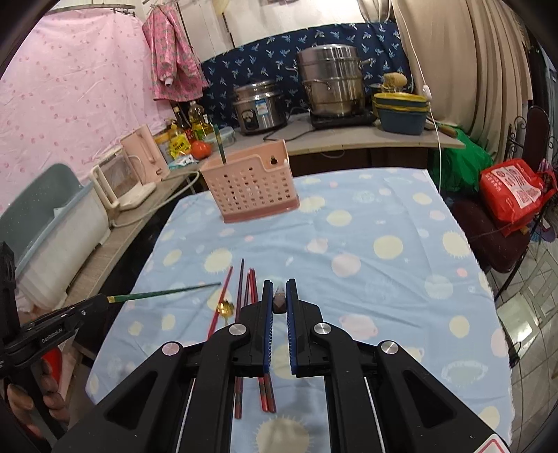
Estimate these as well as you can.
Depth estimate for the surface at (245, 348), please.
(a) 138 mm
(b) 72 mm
b
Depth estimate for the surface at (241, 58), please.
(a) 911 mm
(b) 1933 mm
a
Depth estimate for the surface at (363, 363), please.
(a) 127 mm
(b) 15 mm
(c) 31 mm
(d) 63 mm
d
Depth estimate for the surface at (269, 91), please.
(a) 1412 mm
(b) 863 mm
b
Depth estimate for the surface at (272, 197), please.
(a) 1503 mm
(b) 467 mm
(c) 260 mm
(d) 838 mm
b
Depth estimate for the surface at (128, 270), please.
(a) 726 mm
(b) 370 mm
a
